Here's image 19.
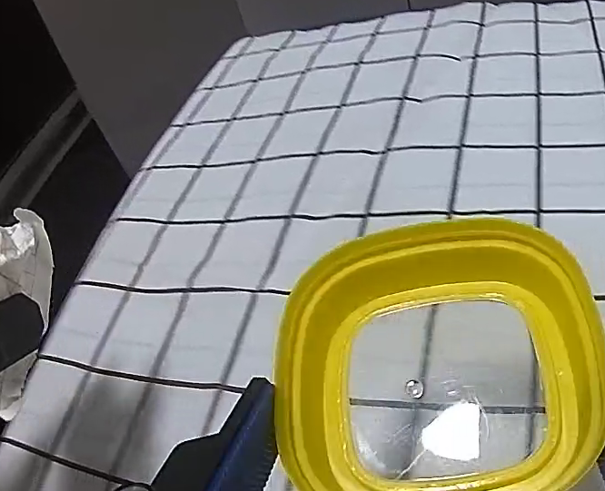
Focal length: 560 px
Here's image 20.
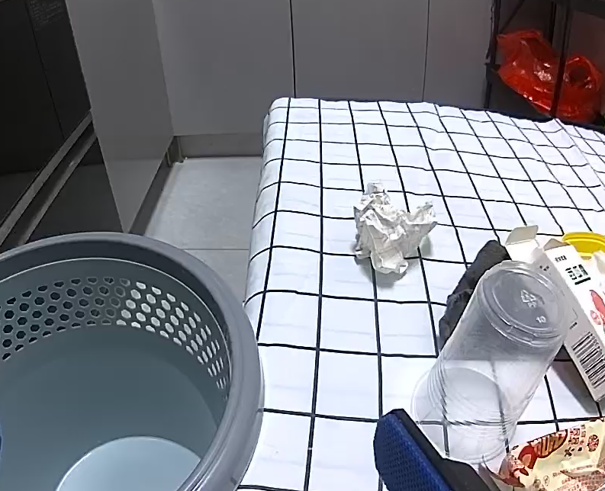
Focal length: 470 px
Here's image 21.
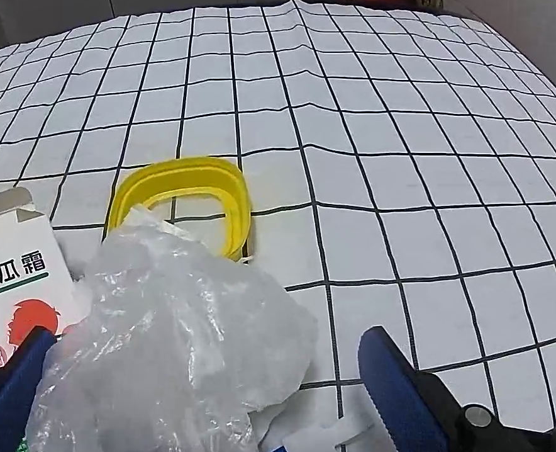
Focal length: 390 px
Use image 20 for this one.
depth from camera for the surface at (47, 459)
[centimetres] Looks like 37.7 cm.
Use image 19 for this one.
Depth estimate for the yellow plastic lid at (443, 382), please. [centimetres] The camera is 18.4 cm from the yellow plastic lid at (443, 382).
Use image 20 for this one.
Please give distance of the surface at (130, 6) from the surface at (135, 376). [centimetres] Estimated: 84.8 cm.
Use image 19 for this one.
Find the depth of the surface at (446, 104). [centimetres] Somewhere near 29.7 cm.
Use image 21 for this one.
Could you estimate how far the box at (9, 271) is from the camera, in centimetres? That's 12.7 cm.
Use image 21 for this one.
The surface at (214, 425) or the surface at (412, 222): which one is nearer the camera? The surface at (214, 425) is closer to the camera.
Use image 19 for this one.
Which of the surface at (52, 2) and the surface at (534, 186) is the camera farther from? That's the surface at (52, 2).
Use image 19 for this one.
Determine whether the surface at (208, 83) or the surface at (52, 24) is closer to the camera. Closer: the surface at (208, 83)
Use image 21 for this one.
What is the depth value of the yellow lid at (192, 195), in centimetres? The depth is 21.7 cm.
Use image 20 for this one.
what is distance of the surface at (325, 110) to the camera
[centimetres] The surface at (325, 110) sits about 57.2 cm away.
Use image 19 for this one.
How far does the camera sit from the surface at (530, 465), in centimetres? Approximately 9.3 cm.
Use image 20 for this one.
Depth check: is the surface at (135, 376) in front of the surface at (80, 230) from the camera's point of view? yep
